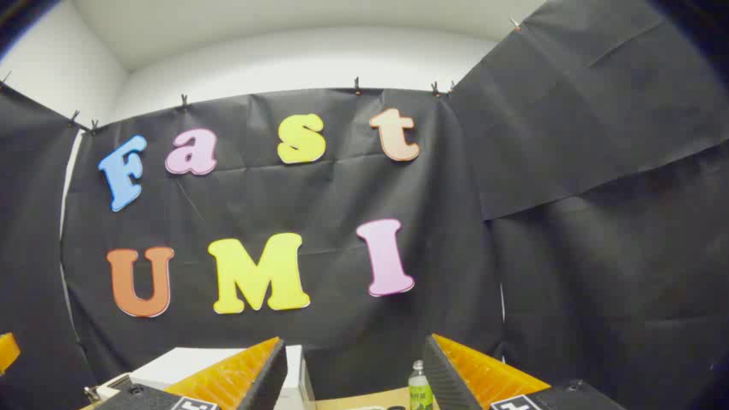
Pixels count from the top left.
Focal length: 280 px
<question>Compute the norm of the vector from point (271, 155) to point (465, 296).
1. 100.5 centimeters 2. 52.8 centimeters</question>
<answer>1.</answer>
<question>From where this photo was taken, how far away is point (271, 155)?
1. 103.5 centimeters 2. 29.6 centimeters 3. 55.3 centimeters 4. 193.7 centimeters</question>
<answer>1.</answer>
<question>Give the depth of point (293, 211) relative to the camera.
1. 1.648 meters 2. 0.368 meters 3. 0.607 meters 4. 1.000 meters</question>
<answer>4.</answer>
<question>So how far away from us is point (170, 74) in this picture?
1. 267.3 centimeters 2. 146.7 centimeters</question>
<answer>2.</answer>
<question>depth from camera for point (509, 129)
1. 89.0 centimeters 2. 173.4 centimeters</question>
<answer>1.</answer>
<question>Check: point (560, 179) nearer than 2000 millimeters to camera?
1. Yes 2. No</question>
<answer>1.</answer>
